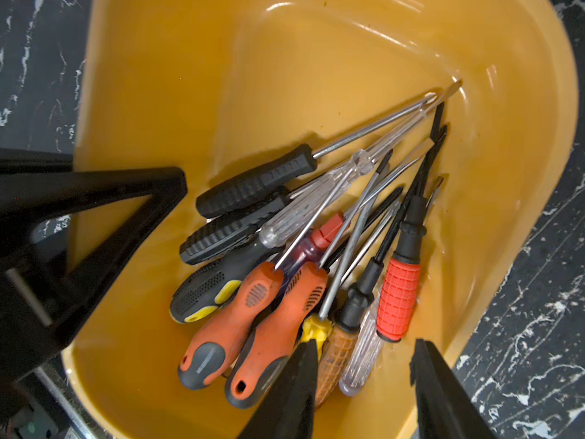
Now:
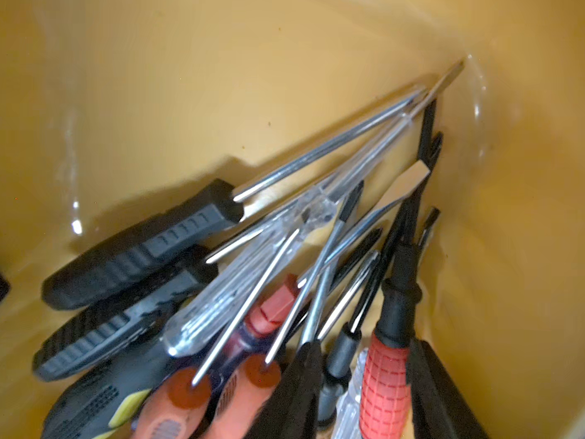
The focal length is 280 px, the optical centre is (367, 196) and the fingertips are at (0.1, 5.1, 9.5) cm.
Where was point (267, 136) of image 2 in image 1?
[336, 120]
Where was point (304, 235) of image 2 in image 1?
[353, 179]
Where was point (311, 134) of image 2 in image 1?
[362, 120]
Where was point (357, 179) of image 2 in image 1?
[388, 147]
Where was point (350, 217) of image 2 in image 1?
[382, 172]
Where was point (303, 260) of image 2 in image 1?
[348, 204]
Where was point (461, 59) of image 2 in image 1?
[460, 80]
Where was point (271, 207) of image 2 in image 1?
[331, 166]
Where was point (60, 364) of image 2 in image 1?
[197, 249]
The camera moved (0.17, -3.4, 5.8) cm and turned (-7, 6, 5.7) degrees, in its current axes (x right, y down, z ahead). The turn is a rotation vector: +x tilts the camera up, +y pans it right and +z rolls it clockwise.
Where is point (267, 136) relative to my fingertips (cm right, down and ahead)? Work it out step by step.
In image 1: (336, 120)
Lens distortion: small, but non-square pixels can throw off triangulation
Depth by eye ≈ 9.4 cm
Right of the camera = (x - centre x) × depth / focal length = (267 - 367) × 9.4 / 280 = -3.4 cm
Down from the camera = (y - centre y) × depth / focal length = (136 - 196) × 9.4 / 280 = -2.0 cm
From the fingertips = (right, down, depth) - fingertips = (-3.4, -2.0, 9.4) - (0.1, 5.1, 9.5) = (-3.5, -7.1, -0.1) cm
Between the fingers? no
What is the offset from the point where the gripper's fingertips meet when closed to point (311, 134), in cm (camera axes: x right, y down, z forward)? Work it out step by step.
In image 1: (362, 120)
Lens distortion: small, but non-square pixels can throw off triangulation
Depth by eye ≈ 9.5 cm
Right of the camera = (x - centre x) × depth / focal length = (311 - 367) × 9.5 / 280 = -1.9 cm
Down from the camera = (y - centre y) × depth / focal length = (134 - 196) × 9.5 / 280 = -2.1 cm
From the fingertips = (right, down, depth) - fingertips = (-1.9, -2.1, 9.5) - (0.1, 5.1, 9.5) = (-2.0, -7.2, 0.0) cm
Between the fingers? no
